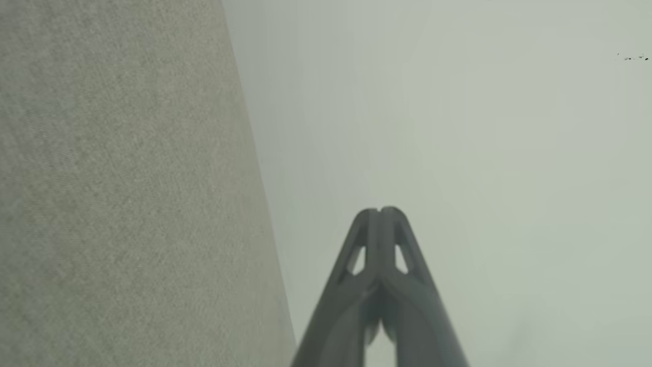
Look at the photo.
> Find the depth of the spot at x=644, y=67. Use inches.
Close to 19.8 in.
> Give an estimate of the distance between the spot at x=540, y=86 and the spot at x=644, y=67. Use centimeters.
14.6 cm
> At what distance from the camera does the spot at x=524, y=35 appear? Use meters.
It's roughly 0.514 m from the lens.
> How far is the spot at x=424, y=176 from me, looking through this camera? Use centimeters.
The camera is 65.9 cm from the spot at x=424, y=176.
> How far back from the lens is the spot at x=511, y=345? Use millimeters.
About 863 mm from the camera.
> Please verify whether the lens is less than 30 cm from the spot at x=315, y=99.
no
